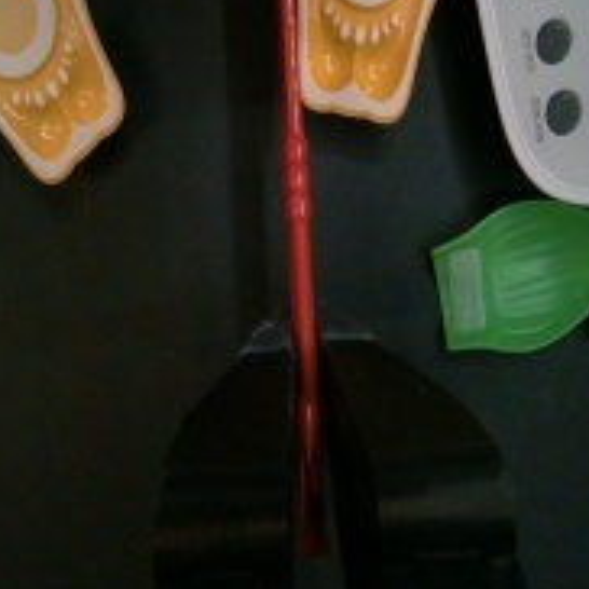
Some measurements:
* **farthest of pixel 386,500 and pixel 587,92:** pixel 587,92
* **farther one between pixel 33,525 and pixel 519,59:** pixel 33,525
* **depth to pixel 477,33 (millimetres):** 168
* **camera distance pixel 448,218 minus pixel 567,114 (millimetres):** 26
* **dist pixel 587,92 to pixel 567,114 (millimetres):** 7
